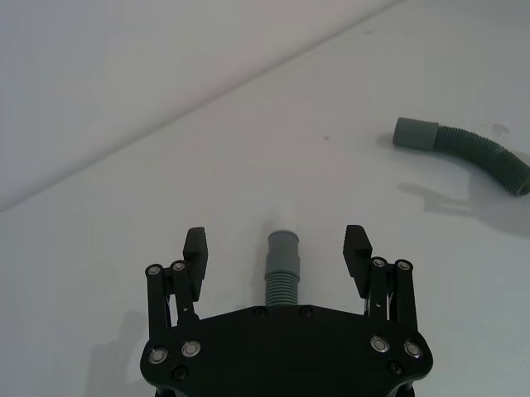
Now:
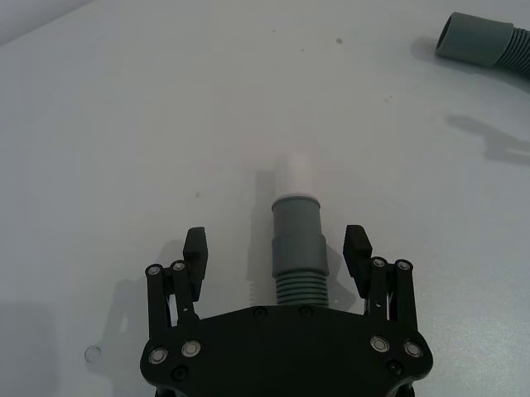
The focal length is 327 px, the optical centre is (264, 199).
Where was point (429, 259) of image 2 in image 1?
hidden
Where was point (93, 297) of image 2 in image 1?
hidden
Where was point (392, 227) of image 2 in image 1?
hidden
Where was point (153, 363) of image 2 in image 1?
on the gripper
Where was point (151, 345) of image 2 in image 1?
on the gripper
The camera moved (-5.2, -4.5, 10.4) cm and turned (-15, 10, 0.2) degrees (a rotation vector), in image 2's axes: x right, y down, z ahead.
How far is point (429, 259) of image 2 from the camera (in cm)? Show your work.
Match in image 1: hidden, so can't triangulate
Estimated depth ~ 17.3 cm
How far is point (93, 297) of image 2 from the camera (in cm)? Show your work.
Match in image 1: hidden, so can't triangulate
Estimated depth ~ 16.9 cm
